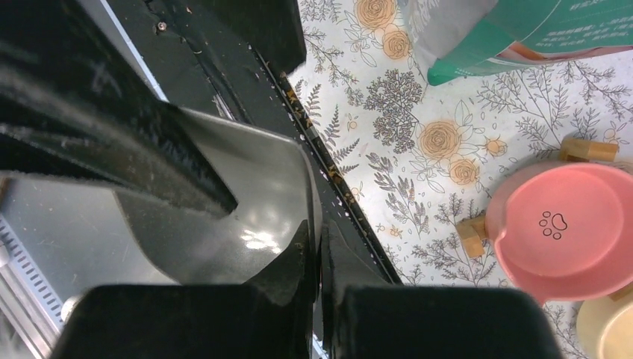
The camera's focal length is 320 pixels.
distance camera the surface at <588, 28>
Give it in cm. Estimated at 13.2 cm.
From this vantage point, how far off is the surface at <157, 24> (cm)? That's 36.6 cm.
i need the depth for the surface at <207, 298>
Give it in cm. Roughly 3.3 cm from the viewpoint.
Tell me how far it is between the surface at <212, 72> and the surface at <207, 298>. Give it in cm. 37.7 cm
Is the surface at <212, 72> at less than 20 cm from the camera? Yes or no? no
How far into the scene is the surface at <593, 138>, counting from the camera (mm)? 306 mm or so.
